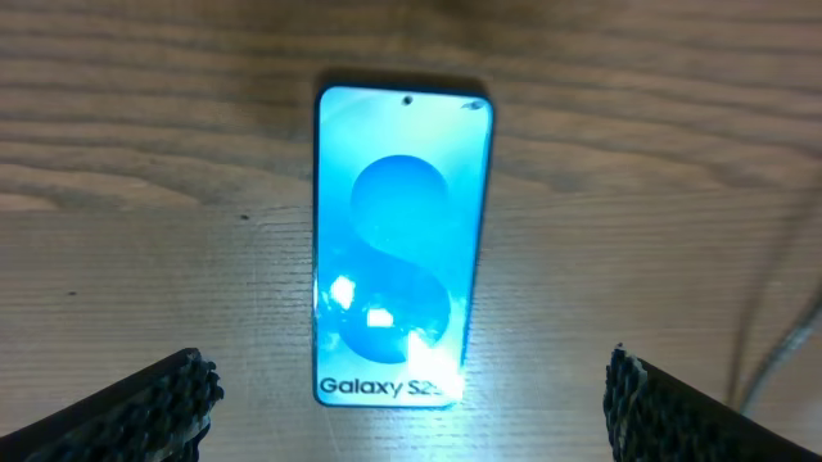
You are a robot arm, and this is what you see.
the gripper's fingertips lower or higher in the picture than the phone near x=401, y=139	lower
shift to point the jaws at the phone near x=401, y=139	left: 0 cm and up: 3 cm
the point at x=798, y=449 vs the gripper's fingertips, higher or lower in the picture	lower
